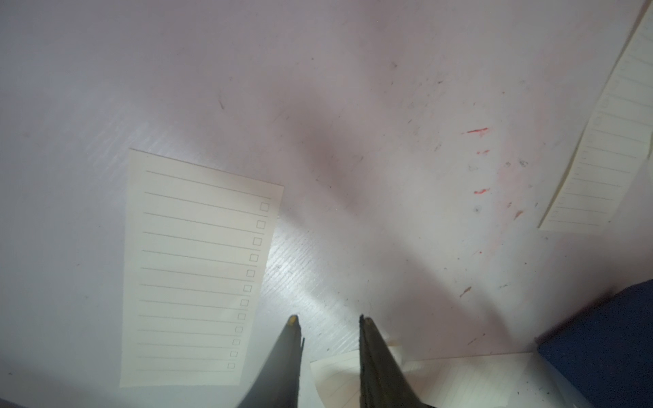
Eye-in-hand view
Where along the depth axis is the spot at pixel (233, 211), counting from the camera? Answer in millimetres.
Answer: 120 millimeters.
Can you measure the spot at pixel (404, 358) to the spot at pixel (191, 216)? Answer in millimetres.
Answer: 186 millimeters.
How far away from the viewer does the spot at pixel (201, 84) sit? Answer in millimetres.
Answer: 99 millimeters.
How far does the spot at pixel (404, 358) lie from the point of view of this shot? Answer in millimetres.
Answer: 185 millimeters.
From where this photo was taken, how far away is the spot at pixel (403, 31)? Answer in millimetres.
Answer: 108 millimeters.
